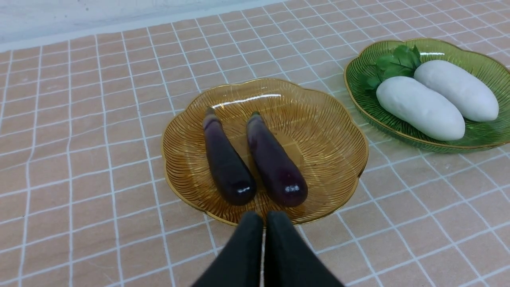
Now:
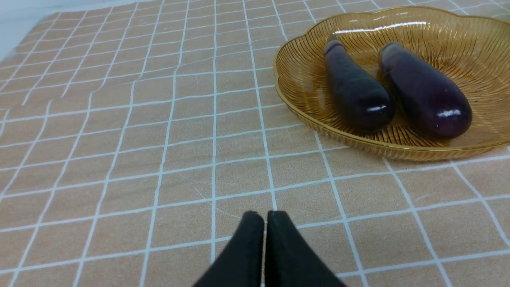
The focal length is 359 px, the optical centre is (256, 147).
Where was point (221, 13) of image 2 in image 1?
[106, 67]
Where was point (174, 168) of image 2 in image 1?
[82, 256]
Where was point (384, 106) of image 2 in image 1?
[248, 187]
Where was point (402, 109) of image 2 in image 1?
[263, 182]
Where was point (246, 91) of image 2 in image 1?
[140, 164]
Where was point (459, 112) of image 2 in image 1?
[298, 189]
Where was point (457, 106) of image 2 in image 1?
[297, 184]
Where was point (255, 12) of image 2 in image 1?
[139, 66]
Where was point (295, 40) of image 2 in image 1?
[177, 117]
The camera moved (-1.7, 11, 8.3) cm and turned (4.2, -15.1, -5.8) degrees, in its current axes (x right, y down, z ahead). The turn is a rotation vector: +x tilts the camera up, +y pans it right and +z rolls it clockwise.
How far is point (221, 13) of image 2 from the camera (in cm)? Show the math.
In image 1: (106, 67)
Lens distortion: small
Corrected for the turn = (106, 67) rotated by (-4.2, 15.1, 5.8) degrees = (216, 90)
Shift in y = 90 - 13 = 77 px
Pixels from centre = 90 - 147 = -57 px
Depth = (focal length × move down - pixels from centre × move ahead) / shift = (359 × 11 - (-57) × 8.3) / 77 = (3949 - (-473.1)) / 77 = 4422.1 / 77 = 57.4 cm
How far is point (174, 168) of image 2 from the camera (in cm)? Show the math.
In image 1: (82, 256)
Lens distortion: small
Corrected for the turn = (82, 256) rotated by (-4.2, 15.1, 5.8) degrees = (175, 262)
Shift in y = 262 - 168 = 94 px
Pixels from centre = 262 - 147 = 115 px
Depth = (focal length × move down - pixels from centre × move ahead) / shift = (359 × 11 - 115 × 8.3) / 94 = (3949 - 954.5) / 94 = 2994.5 / 94 = 31.9 cm
